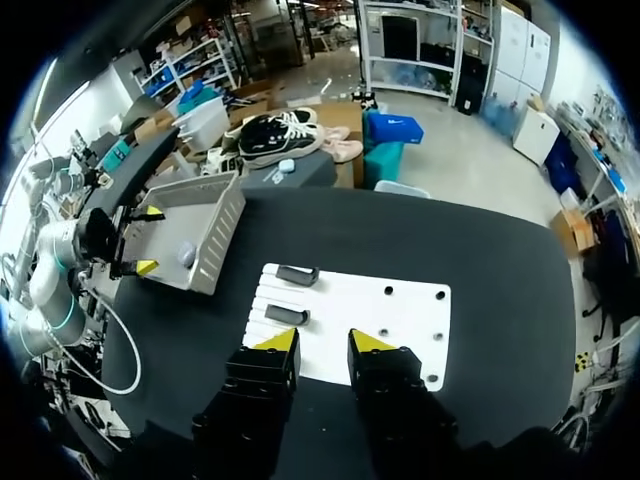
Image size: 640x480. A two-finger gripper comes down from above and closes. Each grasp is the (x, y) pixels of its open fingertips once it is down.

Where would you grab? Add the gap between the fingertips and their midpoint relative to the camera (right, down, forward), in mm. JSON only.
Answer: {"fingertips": [[287, 331], [293, 303]], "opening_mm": 43, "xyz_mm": [-48, 95, 288]}

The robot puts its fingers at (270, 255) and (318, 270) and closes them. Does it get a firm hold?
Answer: No

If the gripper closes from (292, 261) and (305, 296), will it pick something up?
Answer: Yes

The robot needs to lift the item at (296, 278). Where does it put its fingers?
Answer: [[297, 292], [303, 267]]

